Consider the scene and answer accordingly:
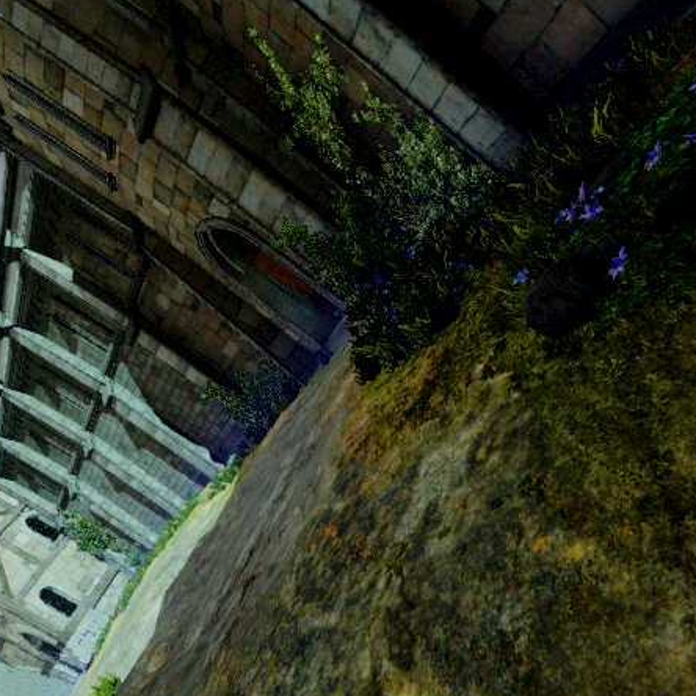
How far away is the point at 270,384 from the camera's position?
15.2 meters

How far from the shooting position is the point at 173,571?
34.9ft

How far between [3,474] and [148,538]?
8615mm

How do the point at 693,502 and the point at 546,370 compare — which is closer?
the point at 693,502

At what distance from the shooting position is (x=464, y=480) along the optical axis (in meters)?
2.59

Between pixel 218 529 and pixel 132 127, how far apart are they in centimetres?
829

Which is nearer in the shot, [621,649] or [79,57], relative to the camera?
[621,649]

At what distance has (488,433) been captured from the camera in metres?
2.67

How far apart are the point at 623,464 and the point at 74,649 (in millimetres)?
26465

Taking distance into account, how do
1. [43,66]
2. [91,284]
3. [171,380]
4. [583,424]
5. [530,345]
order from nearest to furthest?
[583,424], [530,345], [43,66], [91,284], [171,380]

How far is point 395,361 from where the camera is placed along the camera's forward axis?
5.03 metres

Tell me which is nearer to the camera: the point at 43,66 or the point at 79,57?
the point at 79,57

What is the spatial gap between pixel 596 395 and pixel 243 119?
338 inches

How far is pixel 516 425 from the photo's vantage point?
2486mm

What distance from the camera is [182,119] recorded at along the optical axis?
8.85 meters

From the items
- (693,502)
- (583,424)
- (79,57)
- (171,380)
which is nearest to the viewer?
(693,502)

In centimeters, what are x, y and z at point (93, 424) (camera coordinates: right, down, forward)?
(-1049, 316, 1953)

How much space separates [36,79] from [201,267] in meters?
4.85

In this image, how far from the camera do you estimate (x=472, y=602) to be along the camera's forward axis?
6.63ft

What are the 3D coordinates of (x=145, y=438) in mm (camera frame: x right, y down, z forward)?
(-8059, 3604, 18923)

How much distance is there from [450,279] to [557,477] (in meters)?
3.17

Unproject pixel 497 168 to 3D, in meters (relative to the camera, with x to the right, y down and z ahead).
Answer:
(1.69, -2.03, 6.13)

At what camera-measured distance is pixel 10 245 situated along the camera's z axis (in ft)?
48.4
